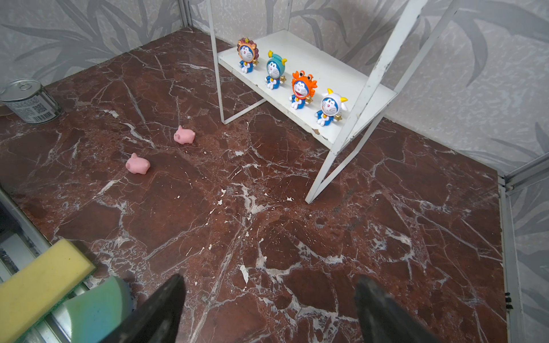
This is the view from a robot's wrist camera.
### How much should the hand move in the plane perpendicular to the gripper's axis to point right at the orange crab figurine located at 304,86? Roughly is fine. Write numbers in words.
Right by fifty-six millimetres and up by sixty-six millimetres.

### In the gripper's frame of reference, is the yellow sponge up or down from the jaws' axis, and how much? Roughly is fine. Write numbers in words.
Down by one hundred sixty-eight millimetres.

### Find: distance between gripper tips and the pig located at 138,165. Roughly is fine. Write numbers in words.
Four hundred one millimetres.

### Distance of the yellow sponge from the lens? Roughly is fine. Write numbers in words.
Two hundred seventy-two millimetres.

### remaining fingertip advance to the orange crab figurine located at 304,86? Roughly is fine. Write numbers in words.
Two hundred thirty-eight millimetres.

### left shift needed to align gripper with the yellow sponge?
Yes.

